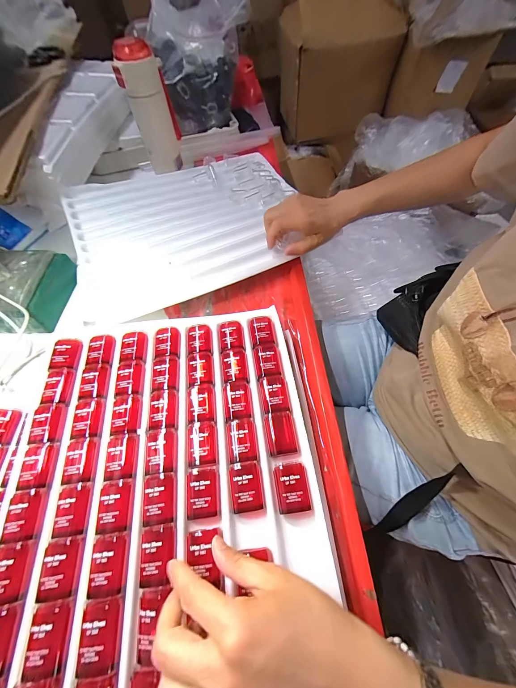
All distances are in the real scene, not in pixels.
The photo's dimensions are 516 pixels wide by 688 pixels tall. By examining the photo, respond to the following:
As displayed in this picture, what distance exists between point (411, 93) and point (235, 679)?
5.554ft

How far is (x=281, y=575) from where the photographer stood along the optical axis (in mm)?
187

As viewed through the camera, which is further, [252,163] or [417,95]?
[417,95]

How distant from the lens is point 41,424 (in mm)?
288

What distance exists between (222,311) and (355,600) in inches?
14.16

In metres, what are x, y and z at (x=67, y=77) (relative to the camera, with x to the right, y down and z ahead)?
(-0.397, -0.555, 0.559)

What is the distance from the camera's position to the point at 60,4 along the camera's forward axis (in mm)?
505

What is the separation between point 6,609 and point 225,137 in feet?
2.582

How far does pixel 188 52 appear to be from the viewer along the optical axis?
0.518m

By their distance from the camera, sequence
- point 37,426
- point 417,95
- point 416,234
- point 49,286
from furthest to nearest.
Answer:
point 417,95
point 416,234
point 49,286
point 37,426

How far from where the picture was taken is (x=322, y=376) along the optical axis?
36.6 cm

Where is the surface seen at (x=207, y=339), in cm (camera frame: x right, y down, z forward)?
(-6.4, -0.5, 33.8)

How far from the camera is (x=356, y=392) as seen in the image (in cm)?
43.5

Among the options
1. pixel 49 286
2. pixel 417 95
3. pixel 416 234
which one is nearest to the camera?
pixel 49 286

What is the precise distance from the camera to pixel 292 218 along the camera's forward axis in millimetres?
371

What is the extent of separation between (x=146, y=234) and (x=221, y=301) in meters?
0.168

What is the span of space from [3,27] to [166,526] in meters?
0.876

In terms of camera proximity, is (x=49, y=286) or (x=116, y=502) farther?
(x=49, y=286)

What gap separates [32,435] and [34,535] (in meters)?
0.093

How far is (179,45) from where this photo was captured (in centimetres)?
51.0

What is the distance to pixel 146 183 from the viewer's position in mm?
515

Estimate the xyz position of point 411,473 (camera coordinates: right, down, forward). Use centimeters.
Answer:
(19.0, 16.0, 33.3)

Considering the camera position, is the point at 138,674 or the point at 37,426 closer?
the point at 138,674
